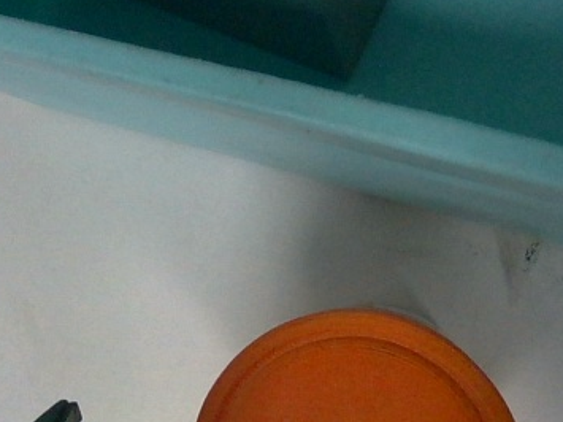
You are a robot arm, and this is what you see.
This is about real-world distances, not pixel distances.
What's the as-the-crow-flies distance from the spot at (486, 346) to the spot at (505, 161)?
0.105 m
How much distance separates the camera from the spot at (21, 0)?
0.176 m
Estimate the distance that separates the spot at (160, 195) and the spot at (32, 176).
0.041 m
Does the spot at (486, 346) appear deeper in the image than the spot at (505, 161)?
yes
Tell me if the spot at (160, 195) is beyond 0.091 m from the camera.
yes
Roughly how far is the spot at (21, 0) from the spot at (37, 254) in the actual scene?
0.071 m
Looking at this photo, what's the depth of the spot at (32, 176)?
0.184 m
